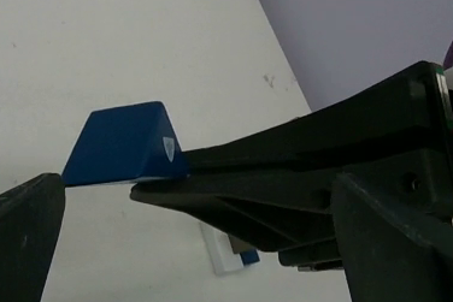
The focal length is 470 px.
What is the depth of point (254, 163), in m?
0.20
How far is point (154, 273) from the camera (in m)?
0.42
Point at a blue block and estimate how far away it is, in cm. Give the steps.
Location: (127, 143)
Endpoints: (74, 148), (176, 139)
Size in the image = √((176 − 74)² + (148 − 139)²) = 102 px
True size ≈ 3.9 cm
Depth = focal length × true size ÷ size in the image = 470 × 3.9 ÷ 102 = 18.0 cm
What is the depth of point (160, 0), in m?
0.65
